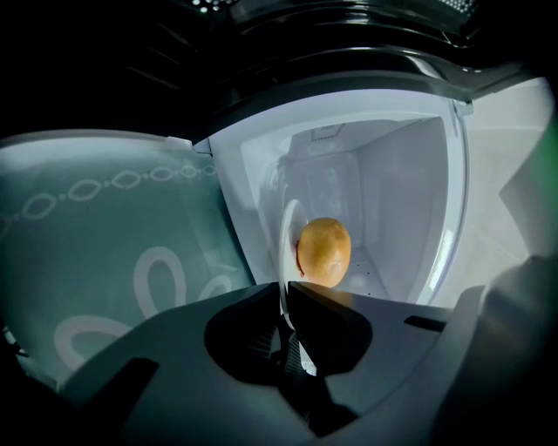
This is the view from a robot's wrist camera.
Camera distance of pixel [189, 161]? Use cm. 9.5
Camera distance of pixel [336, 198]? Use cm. 33.1
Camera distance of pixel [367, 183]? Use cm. 27.3
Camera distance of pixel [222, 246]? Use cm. 12.6
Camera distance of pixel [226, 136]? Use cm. 8.7
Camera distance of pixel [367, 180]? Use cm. 27.0
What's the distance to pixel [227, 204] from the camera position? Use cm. 11.2
